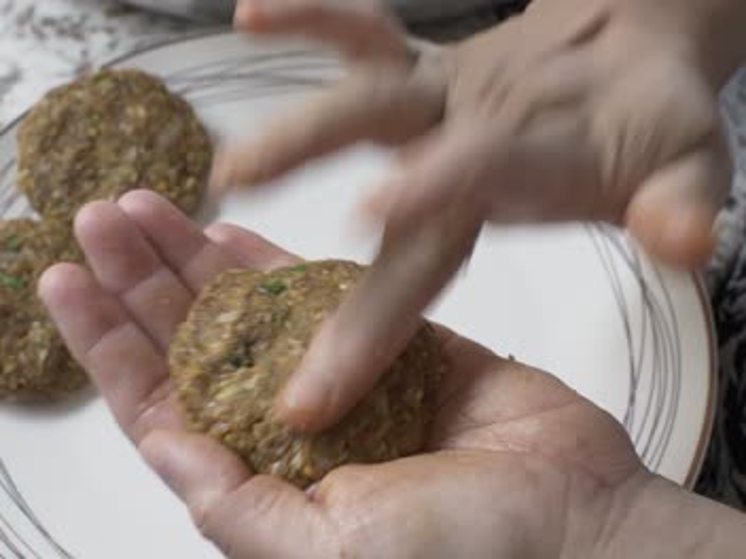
### Measure the width of the flat patty at column 270, row 352 from the image.
(A) 2.5 inches
(B) 1.6 inches
A

### Estimate the camera's range to the flat patty at column 270, row 352.
(A) 15.1 inches
(B) 9.8 inches
A

